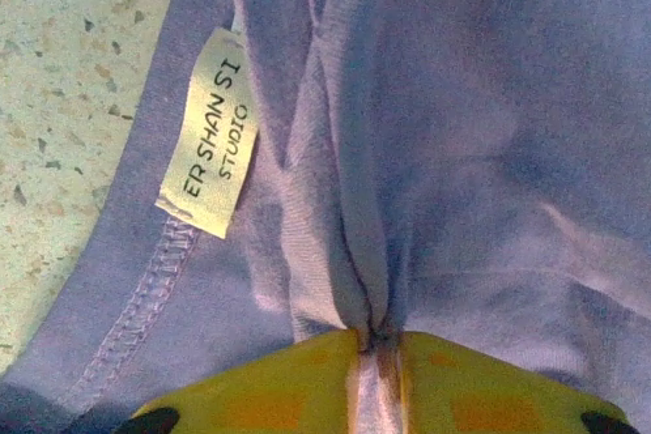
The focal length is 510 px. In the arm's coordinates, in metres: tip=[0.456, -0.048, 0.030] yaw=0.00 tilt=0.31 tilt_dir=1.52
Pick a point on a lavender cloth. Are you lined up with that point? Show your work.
Lavender cloth: at (541, 94)
Going straight down, the gripper lands at: (377, 342)
Offset right in the picture ≈ 0.030 m
Offset up in the picture ≈ 0.048 m
Picture right, in the arm's axes = (cos(yaw), sin(yaw)) = (cos(0.00), sin(0.00)) = (1.000, 0.000)
Picture up, in the arm's axes = (-sin(yaw), cos(yaw)) = (0.000, 1.000)
Move = offset right × picture right + offset up × picture up = 0.030 × (1.000, 0.000) + 0.048 × (0.000, 1.000) = (0.030, 0.048) m
Goal = tip + move = (0.456, -0.048) + (0.030, 0.048) = (0.486, 0.000) m
Length of the move = √(0.030² + 0.048²) = 0.057 m
Lined up (within 0.02 m)? 0.057 ≥ 0.02, so no
